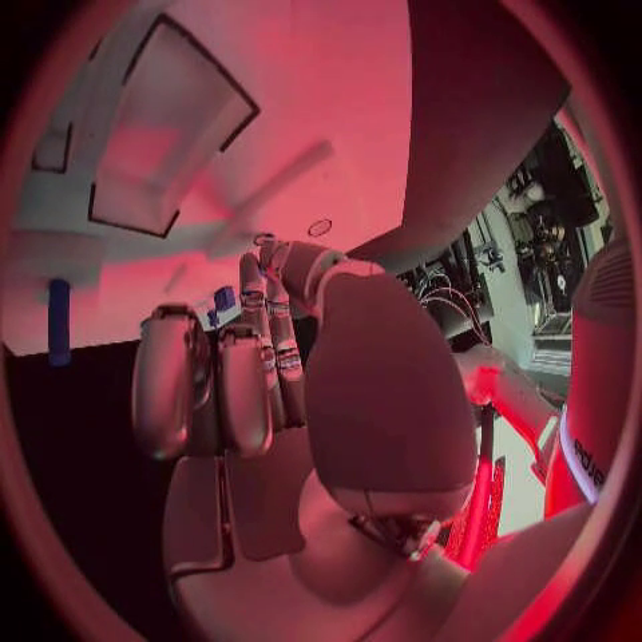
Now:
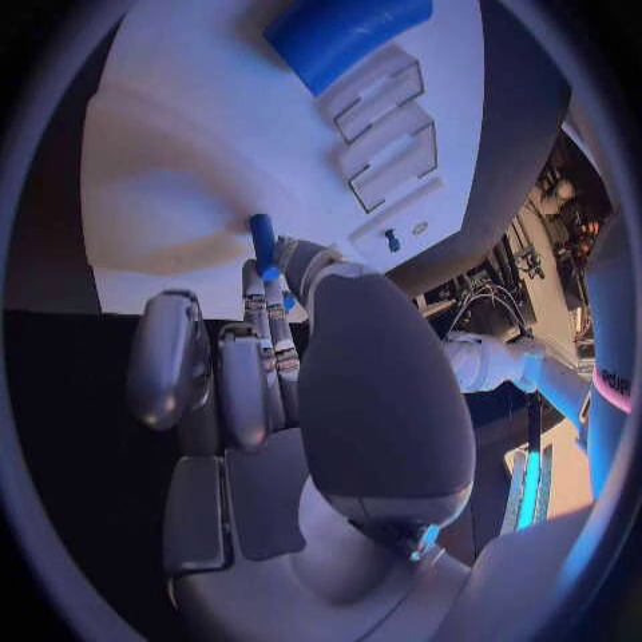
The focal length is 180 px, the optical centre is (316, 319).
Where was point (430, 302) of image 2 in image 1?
hidden
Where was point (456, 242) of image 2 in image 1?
[400, 239]
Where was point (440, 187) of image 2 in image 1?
[339, 160]
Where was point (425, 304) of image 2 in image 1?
hidden
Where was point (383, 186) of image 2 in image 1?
[174, 188]
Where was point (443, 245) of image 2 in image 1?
[379, 242]
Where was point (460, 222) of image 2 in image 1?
[400, 215]
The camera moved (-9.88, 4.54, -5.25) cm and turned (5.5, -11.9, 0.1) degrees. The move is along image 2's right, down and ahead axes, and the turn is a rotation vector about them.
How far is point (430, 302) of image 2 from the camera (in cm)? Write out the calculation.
Same point in image 1: hidden, so can't triangulate
Estimated depth ≈ 153.3 cm
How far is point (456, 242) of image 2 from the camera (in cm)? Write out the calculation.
Same point in image 1: (400, 239)
Lens distortion: too large to triangulate
Estimated depth ≈ 29.1 cm
